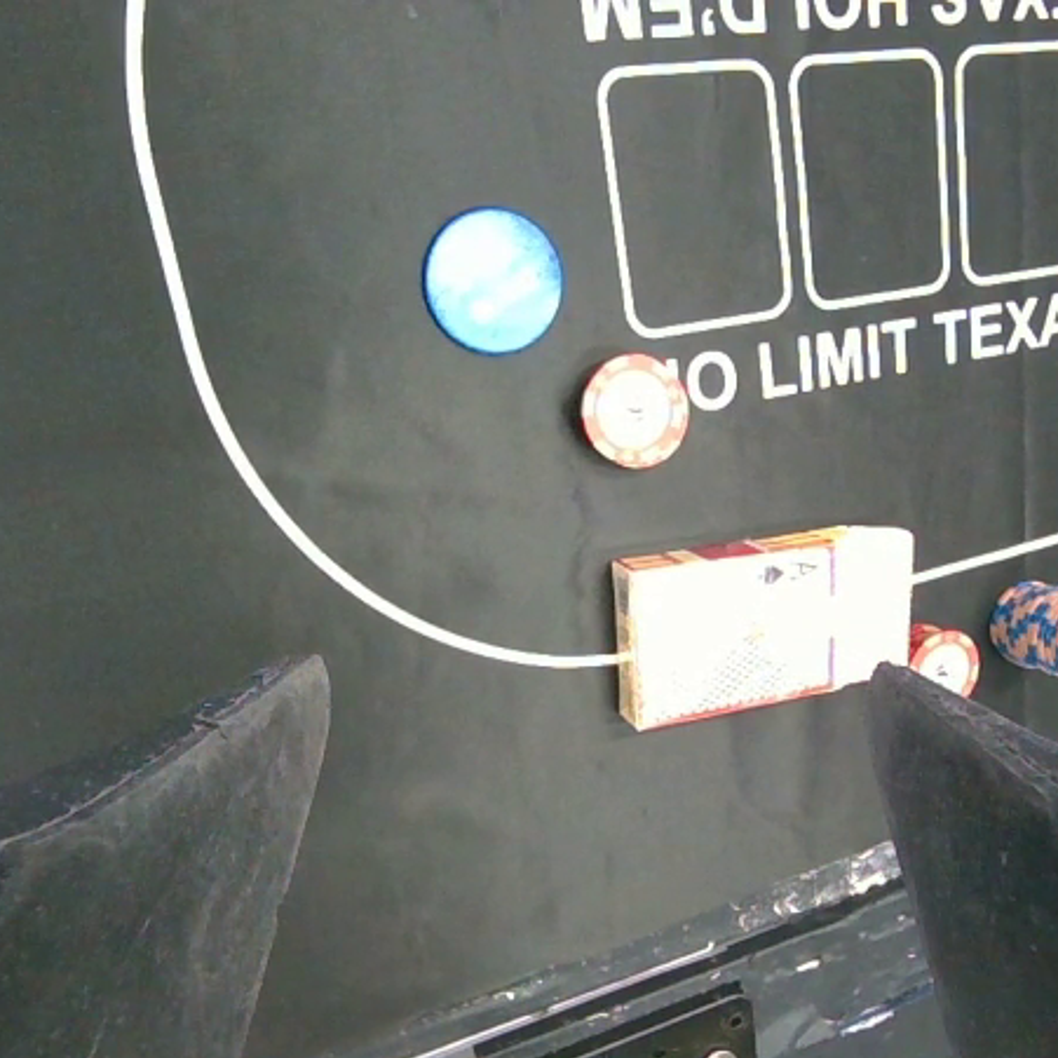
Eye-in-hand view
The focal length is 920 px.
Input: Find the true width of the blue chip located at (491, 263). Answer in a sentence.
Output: It measures about 48 millimetres.
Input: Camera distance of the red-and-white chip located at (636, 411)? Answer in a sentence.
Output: It's 340 millimetres away.
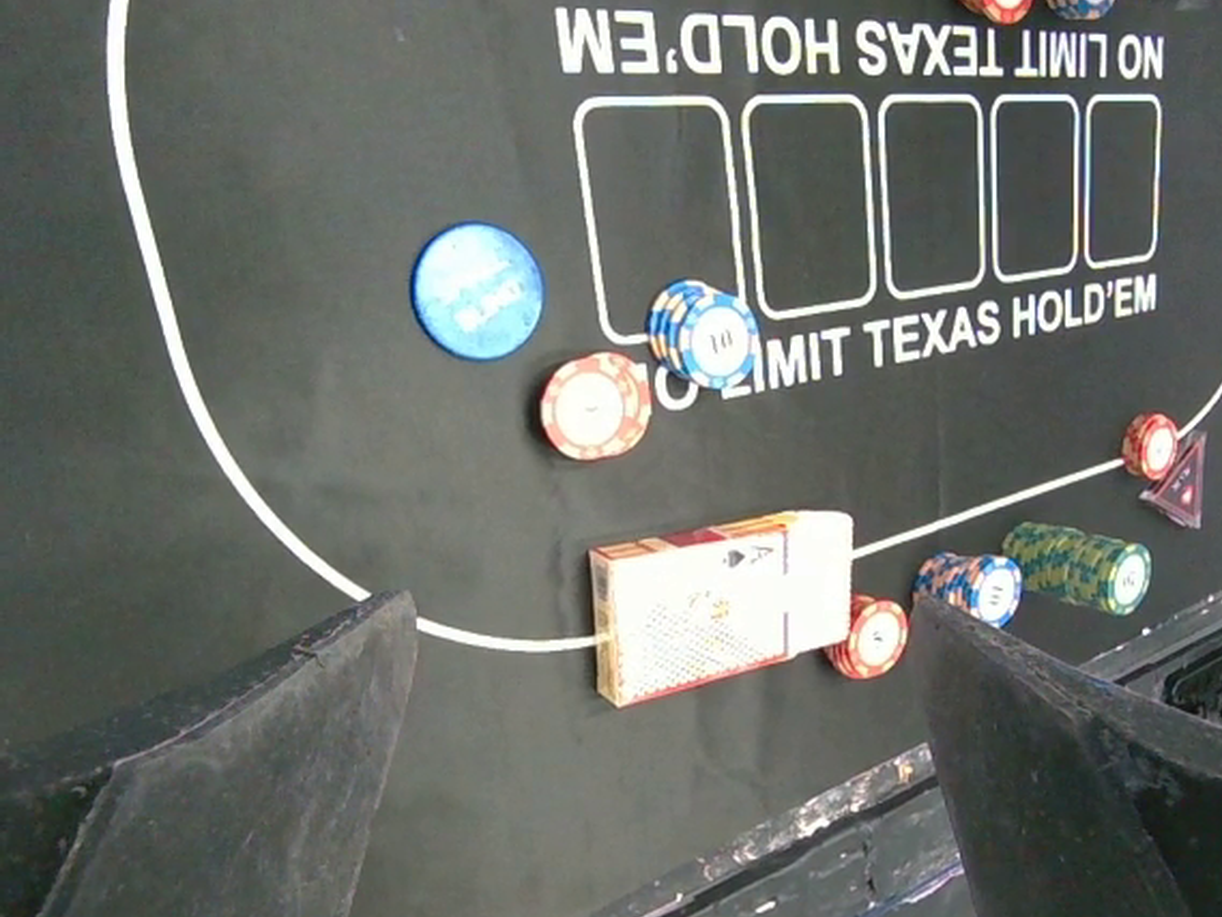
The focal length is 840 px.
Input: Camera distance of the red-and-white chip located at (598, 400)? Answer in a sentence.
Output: It's 332 millimetres away.
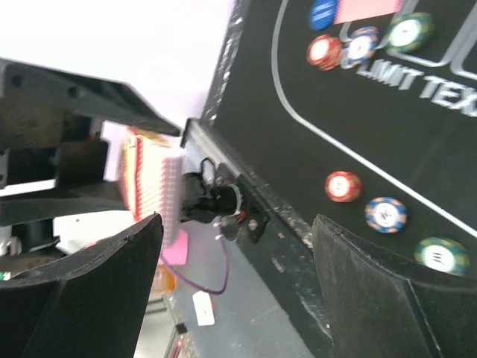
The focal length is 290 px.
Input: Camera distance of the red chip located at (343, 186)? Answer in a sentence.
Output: It's 375 millimetres away.
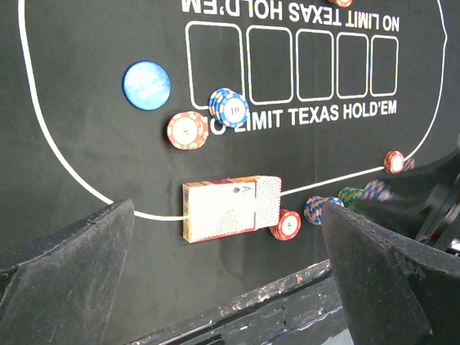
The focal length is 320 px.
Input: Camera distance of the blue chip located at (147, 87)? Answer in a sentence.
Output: It's 326 millimetres away.
